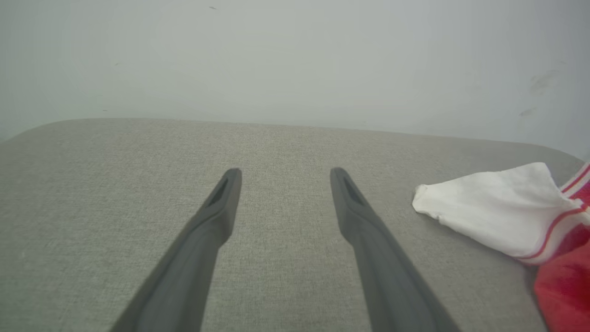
Between the garment at (502, 211) and point (424, 127), which is nearer the lens?
garment at (502, 211)
If I'm looking through this camera, how far away is point (193, 70), in inches?
19.3
Camera-wise, point (405, 68) or point (114, 291), which is closer?
point (114, 291)
nearer the camera? point (161, 239) or point (324, 150)
point (161, 239)
Using depth, how far is the garment at (502, 211) from point (179, 28), in inches?
22.8
Straight-line distance, point (161, 239) to point (405, 68), in inches?
22.7
